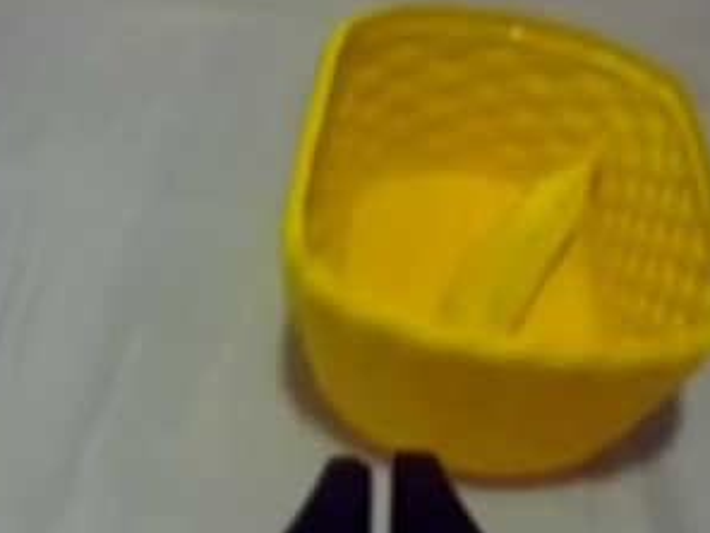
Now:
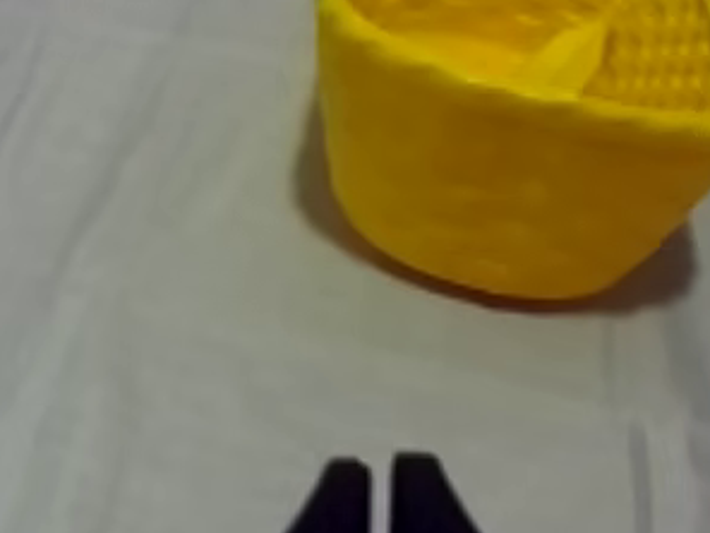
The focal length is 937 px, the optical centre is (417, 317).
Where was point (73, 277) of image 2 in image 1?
[79, 488]
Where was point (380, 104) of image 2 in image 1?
[351, 338]
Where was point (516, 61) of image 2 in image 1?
[504, 191]
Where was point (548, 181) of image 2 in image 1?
[518, 399]
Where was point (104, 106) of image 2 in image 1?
[96, 288]
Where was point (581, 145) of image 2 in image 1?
[547, 374]
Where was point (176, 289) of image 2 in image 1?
[176, 495]
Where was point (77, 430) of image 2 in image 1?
out of view
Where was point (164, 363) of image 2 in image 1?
out of view
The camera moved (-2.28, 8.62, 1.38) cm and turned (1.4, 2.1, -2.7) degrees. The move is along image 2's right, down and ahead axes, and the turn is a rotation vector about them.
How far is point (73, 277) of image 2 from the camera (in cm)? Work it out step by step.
In image 1: (79, 488)
Lens distortion: too large to triangulate
Estimated depth ≈ 33.5 cm
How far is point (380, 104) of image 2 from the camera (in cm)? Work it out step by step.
In image 1: (351, 338)
Lens distortion: small
With the camera's turn undone = (351, 338) rotated by (-1.4, -2.1, 2.7) degrees = (315, 357)
Shift in y = 357 − 104 = 253 px
Pixels from centre = 357 − 317 = 40 px
Depth = (focal length × move down − pixels from centre × move ahead) ÷ shift = (937 × 8.62 − 40 × 1.38) ÷ 253 = (8076.94 − 55.2) ÷ 253 = 8021.74 ÷ 253 = 31.7 cm
